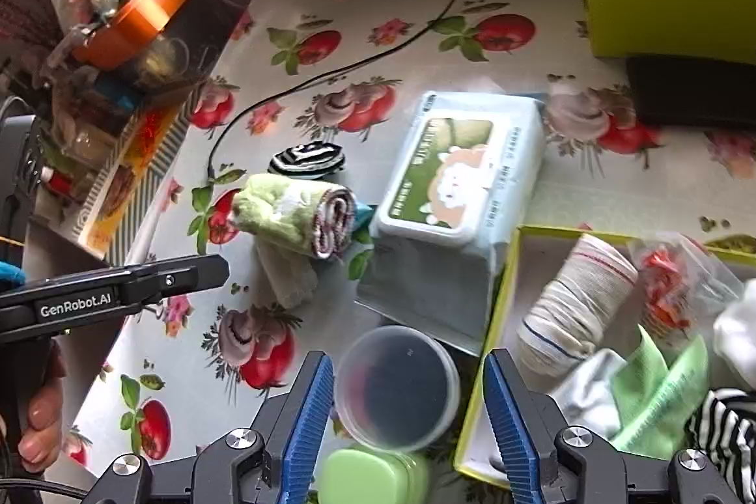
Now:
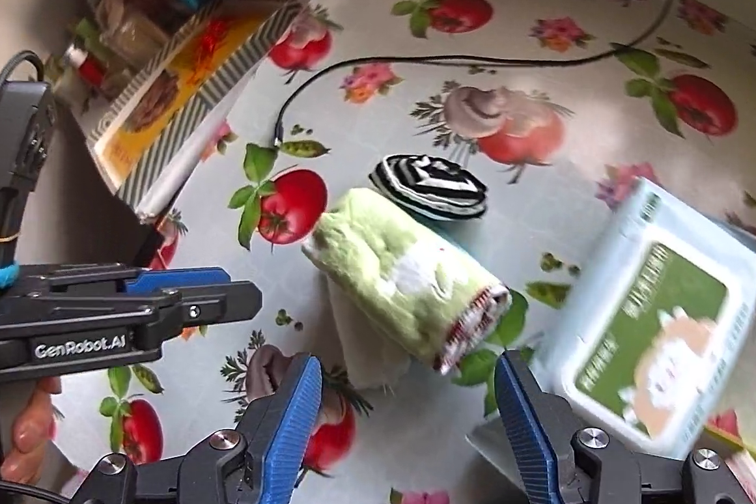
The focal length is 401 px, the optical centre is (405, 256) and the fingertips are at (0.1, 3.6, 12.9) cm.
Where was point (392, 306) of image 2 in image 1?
[280, 225]
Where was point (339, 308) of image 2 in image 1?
[264, 259]
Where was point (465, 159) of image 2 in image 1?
[331, 139]
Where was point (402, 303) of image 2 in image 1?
[285, 220]
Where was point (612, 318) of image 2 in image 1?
[405, 170]
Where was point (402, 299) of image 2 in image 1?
[285, 218]
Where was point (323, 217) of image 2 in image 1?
[237, 197]
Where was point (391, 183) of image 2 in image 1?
[279, 167]
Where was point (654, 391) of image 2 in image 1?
[445, 199]
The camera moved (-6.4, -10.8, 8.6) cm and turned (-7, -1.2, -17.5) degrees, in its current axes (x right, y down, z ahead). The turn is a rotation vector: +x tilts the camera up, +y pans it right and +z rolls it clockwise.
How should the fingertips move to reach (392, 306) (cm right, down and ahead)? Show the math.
Same point in image 1: (280, 225)
Lens distortion: small
Without the rotation = (280, 225) rotated by (7, 1.2, 17.5) degrees = (309, 140)
Shift in y = 140 - 306 = -166 px
Pixels from centre = 140 - 256 = -116 px
Depth = (focal length * move down - pixels from centre * move ahead) / shift = (401 * (-10.8) - (-116) * 8.6) / (-166) = (-4330.8 - (-997.6)) / (-166) = -3333.2 / (-166) = 20.1 cm
Right of the camera = (x - centre x) * depth / focal length = (392 - 405) * 20.1 / 401 = -0.7 cm
Down from the camera = (y - centre y) * depth / focal length = (306 - 256) * 20.1 / 401 = 2.5 cm
Offset = (right, down, depth) - fingertips = (-0.7, 2.5, 20.1) - (0.1, 3.6, 12.9) = (-0.8, -1.1, 7.2) cm
Between the fingers? no
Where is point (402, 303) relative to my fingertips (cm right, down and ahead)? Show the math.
Same point in image 1: (285, 220)
Lens distortion: small
Without the rotation = (285, 220) rotated by (7, 1.2, 17.5) degrees = (315, 137)
Shift in y = 137 - 303 = -166 px
Pixels from centre = 137 - 256 = -119 px
Depth = (focal length * move down - pixels from centre * move ahead) / shift = (401 * (-10.8) - (-119) * 8.6) / (-166) = (-4330.8 - (-1023.4)) / (-166) = -3307.4 / (-166) = 19.9 cm
Right of the camera = (x - centre x) * depth / focal length = (402 - 405) * 19.9 / 401 = -0.1 cm
Down from the camera = (y - centre y) * depth / focal length = (303 - 256) * 19.9 / 401 = 2.3 cm
Offset = (right, down, depth) - fingertips = (-0.1, 2.3, 19.9) - (0.1, 3.6, 12.9) = (-0.2, -1.3, 7.0) cm
Between the fingers? no
